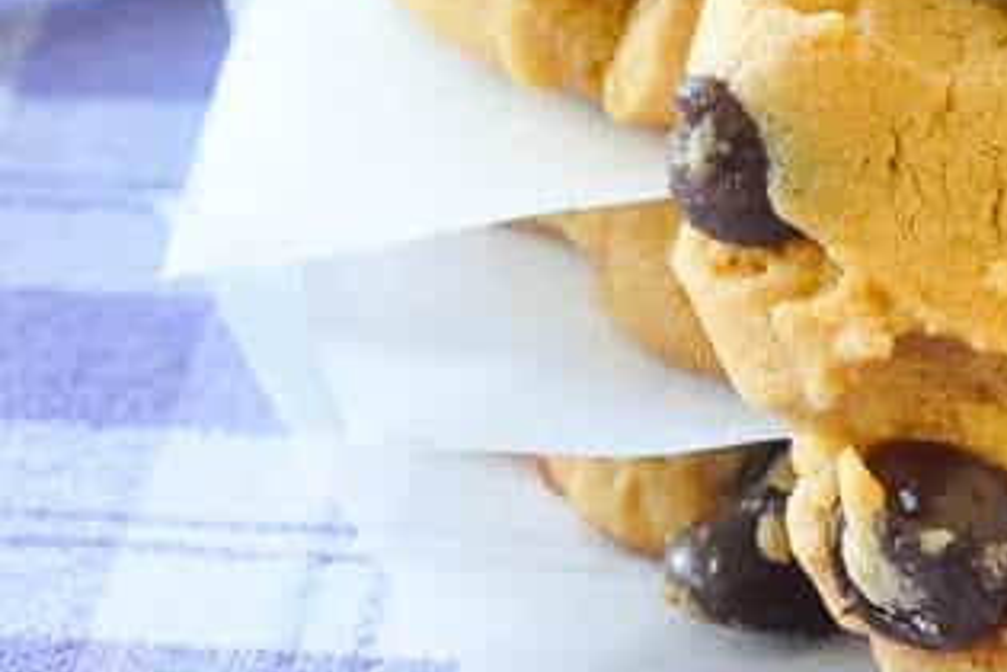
Operator: Estimate the distance between the camera and the chocolate chip at pixel (x=935, y=545).
Robot: 28.6 centimetres
Operator: Quick sanity check: the surface at (x=97, y=398) more than 43 centimetres out from the camera?
Robot: No
Operator: Can you measure the surface at (x=746, y=100) to the chocolate chip at pixel (x=935, y=545)?
Robot: 2.6 centimetres
Operator: How much distance separates the camera from the surface at (x=746, y=100)?
Robot: 28.6 centimetres
